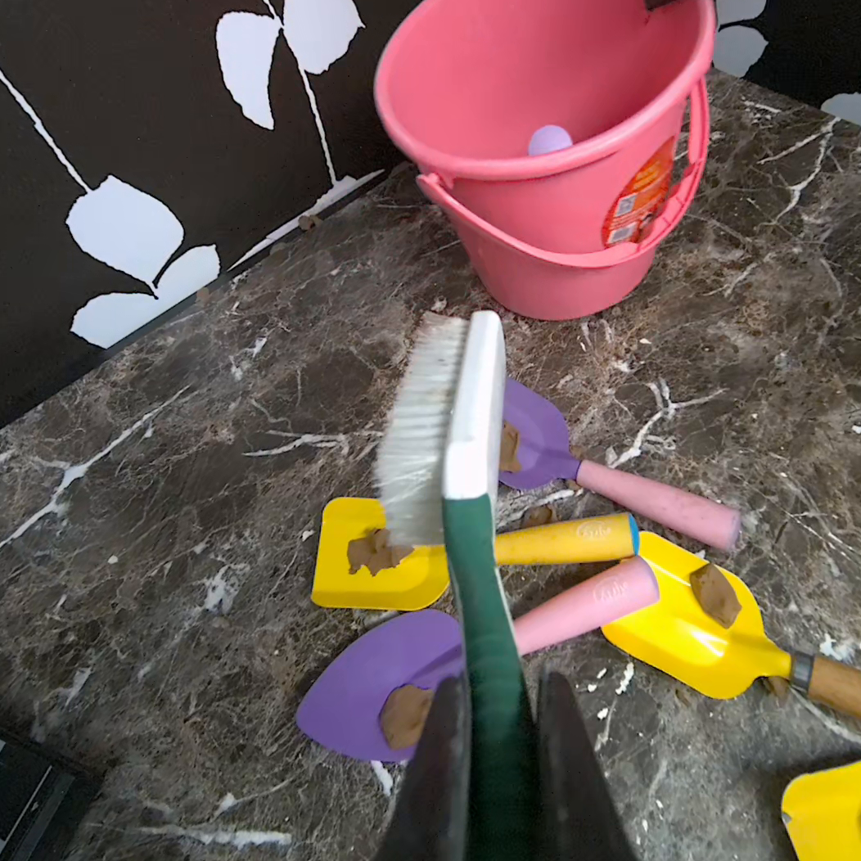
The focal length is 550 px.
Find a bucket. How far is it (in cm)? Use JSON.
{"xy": [534, 44], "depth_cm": 42.3}
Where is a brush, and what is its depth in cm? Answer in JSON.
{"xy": [447, 484], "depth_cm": 11.9}
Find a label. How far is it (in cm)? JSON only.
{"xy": [643, 194], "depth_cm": 34.3}
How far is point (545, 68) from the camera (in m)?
0.433
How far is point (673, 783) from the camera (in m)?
0.289
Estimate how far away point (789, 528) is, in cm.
35.6
